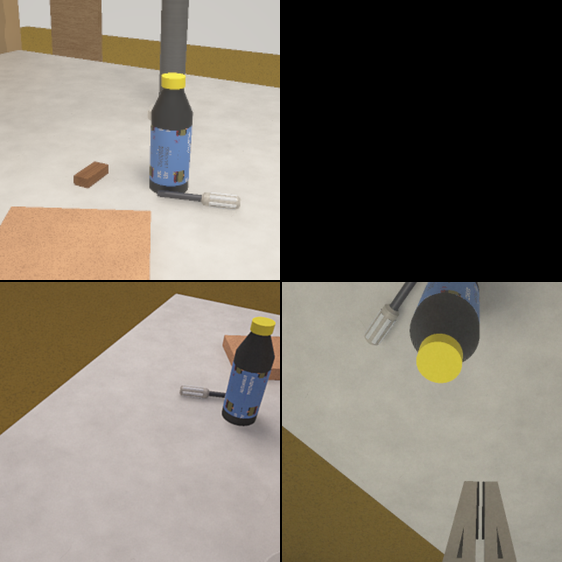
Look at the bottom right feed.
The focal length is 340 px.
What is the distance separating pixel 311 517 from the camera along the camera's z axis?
5.613 feet

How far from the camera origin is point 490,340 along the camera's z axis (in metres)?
0.371

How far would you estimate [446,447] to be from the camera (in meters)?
0.473

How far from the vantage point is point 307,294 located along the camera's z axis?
373 millimetres

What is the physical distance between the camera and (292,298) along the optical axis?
37.9cm

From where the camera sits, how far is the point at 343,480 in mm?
1529

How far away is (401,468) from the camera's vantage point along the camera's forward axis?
0.509 meters
